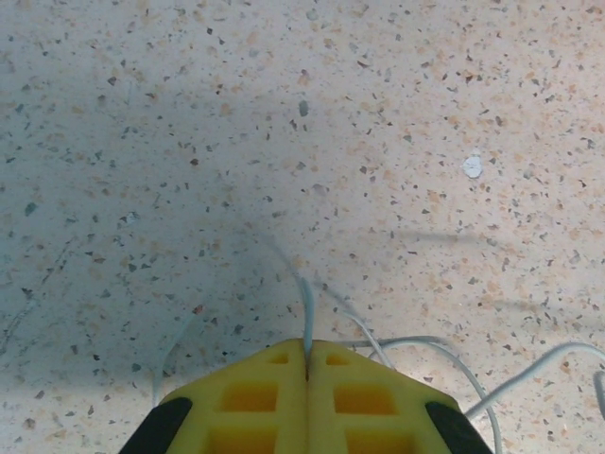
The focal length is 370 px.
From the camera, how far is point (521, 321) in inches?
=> 5.1
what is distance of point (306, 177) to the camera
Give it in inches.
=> 4.9
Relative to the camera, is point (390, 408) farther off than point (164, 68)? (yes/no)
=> no
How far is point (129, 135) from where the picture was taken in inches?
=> 4.8
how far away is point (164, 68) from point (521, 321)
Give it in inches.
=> 6.0
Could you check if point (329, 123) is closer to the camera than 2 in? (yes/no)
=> no
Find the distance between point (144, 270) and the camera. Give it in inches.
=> 4.7
